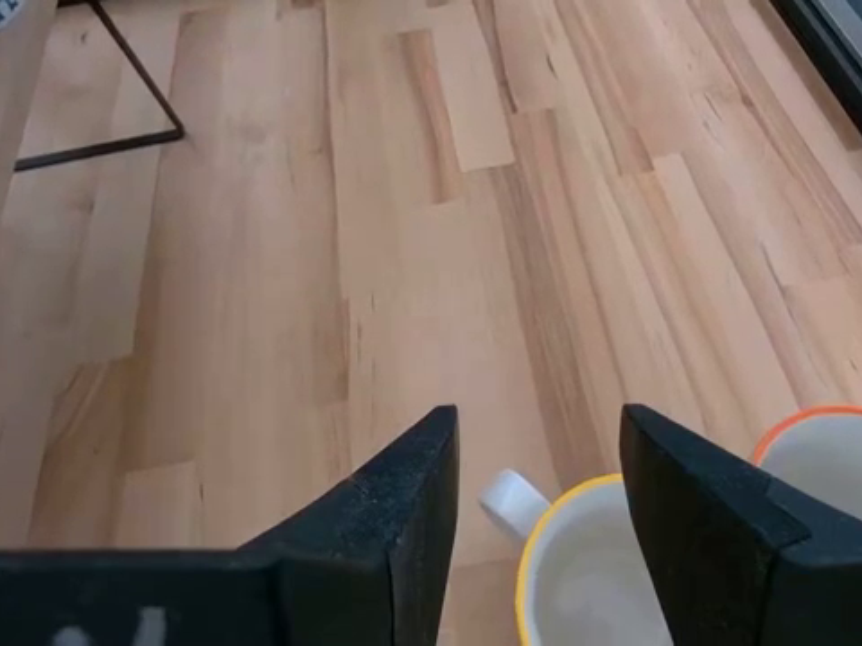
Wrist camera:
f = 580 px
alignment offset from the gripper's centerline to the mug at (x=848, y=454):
13.3 cm right, 7.5 cm down.
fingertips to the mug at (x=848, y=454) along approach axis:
10.4 cm.
